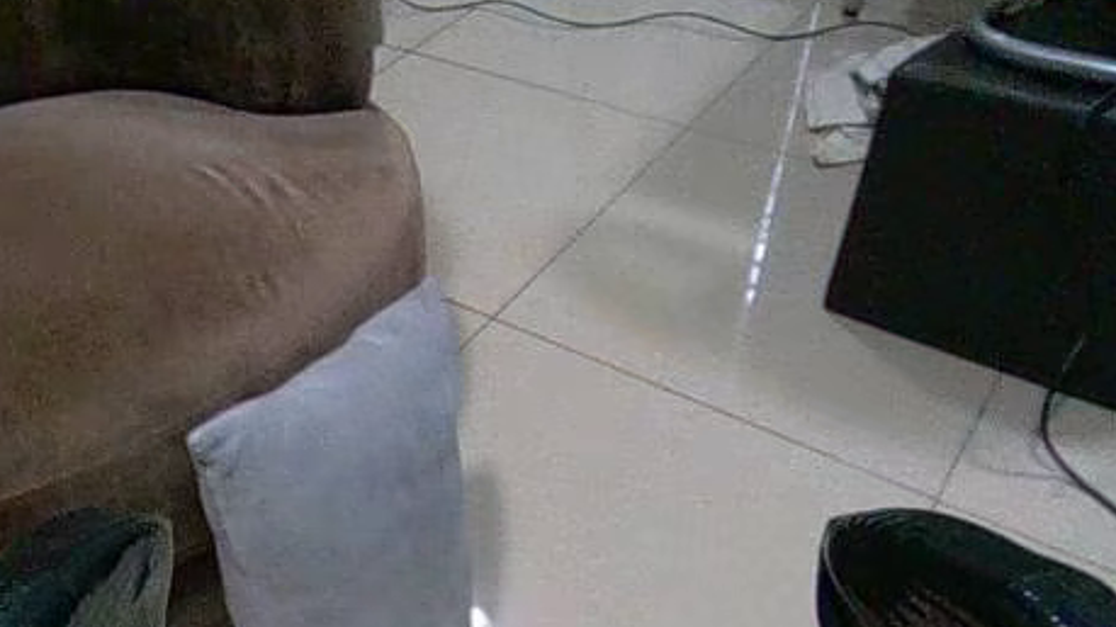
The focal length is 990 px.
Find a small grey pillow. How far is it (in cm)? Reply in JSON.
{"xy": [331, 479], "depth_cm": 63.4}
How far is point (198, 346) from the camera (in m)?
0.699
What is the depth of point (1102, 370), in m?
1.023
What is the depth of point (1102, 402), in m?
1.042
